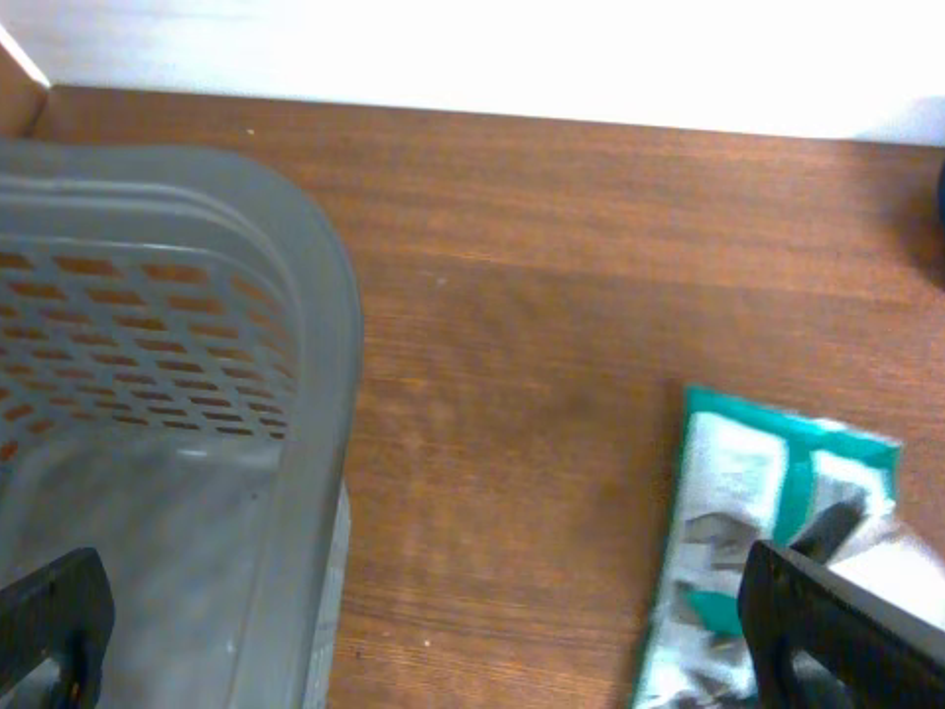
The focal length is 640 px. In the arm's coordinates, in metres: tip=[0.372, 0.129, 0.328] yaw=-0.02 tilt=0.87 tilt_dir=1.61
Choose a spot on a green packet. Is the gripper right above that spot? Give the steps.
Green packet: pixel (774, 463)
Spot straight below the gripper: (461, 621)
Offset right in the image ≈ 0.206 m
Offset up in the image ≈ 0.096 m
Image right, in the arm's axes = (cos(yaw), sin(yaw)) = (cos(-0.02), sin(-0.02)) = (1.000, -0.020)
Image up, in the arm's axes = (-sin(yaw), cos(yaw)) = (0.020, 1.000)
Move = offset right × image right + offset up × image up = 0.206 × (1.000, -0.020) + 0.096 × (0.020, 1.000) = (0.208, 0.092) m
Target = tip + move = (0.372, 0.129) + (0.208, 0.092) = (0.580, 0.221) m
Distance to move = √(0.208² + 0.092²) = 0.227 m
Lined up (within 0.02 m)? 0.227 ≥ 0.02, so no
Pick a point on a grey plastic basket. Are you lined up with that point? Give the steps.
Grey plastic basket: pixel (79, 327)
Spot straight below the gripper: (461, 621)
Offset right in the image ≈ -0.169 m
Offset up in the image ≈ 0.120 m
Image right, in the arm's axes = (cos(yaw), sin(yaw)) = (cos(-0.02), sin(-0.02)) = (1.000, -0.020)
Image up, in the arm's axes = (-sin(yaw), cos(yaw)) = (0.020, 1.000)
Move = offset right × image right + offset up × image up = -0.169 × (1.000, -0.020) + 0.120 × (0.020, 1.000) = (-0.167, 0.123) m
Target = tip + move = (0.372, 0.129) + (-0.167, 0.123) = (0.205, 0.252) m
Distance to move = √((-0.167)² + 0.123²) = 0.207 m
Lined up (within 0.02 m)? 0.207 ≥ 0.02, so no
